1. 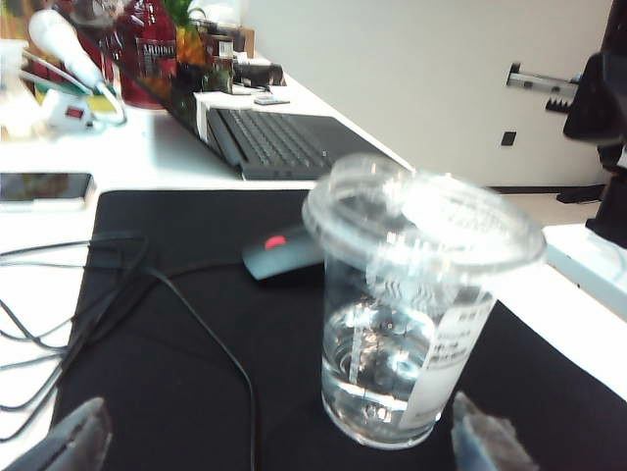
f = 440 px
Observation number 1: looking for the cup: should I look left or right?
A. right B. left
A.
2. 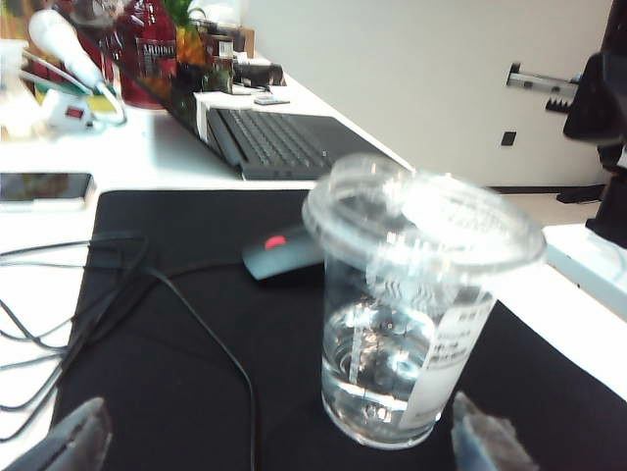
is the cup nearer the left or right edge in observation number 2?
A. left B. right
B.
